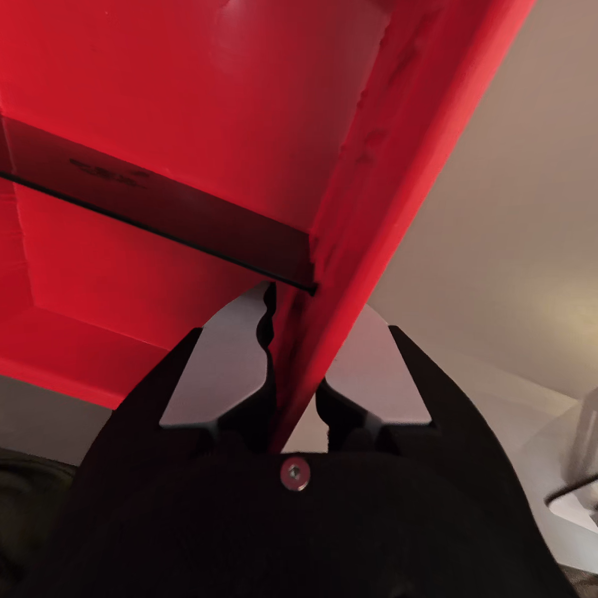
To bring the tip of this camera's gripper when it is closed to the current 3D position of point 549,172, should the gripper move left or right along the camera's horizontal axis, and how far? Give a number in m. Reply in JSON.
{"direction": "right", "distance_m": 0.141}

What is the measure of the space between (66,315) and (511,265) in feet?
1.067

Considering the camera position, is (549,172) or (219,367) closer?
(219,367)

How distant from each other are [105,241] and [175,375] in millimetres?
144

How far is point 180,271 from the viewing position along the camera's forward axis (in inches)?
6.83

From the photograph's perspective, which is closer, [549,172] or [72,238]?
[549,172]

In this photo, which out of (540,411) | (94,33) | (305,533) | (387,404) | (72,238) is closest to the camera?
(305,533)

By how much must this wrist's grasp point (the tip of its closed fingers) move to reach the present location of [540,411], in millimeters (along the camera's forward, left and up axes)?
(79, -217, -107)

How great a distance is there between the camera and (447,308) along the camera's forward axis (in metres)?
0.182

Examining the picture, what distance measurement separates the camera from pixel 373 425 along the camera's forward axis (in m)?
0.064

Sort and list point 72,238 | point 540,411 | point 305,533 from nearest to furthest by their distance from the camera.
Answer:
point 305,533, point 72,238, point 540,411

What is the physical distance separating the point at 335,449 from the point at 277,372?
0.166 m

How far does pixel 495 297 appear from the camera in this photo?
0.578 ft

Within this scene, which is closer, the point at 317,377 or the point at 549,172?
the point at 317,377

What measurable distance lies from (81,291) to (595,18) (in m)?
0.326

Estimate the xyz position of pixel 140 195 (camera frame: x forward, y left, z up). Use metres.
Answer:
(0.111, 0.070, 0.046)

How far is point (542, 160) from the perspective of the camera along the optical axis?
137mm

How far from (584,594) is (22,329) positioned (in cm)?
393.4

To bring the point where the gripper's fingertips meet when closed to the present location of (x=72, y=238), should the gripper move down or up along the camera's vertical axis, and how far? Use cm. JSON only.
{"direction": "up", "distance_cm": 3.4}

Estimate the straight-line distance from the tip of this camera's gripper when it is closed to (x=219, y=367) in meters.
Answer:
0.076

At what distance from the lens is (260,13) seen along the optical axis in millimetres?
113

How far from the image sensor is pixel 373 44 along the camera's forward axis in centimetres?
11.4

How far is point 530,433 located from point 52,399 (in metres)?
0.471

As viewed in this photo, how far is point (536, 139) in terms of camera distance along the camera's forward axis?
13.3 centimetres

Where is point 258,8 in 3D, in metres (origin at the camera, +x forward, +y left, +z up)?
(0.112, 0.018, 0.130)

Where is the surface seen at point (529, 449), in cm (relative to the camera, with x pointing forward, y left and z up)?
(29.5, -27.1, -17.7)

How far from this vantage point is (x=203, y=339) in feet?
0.294
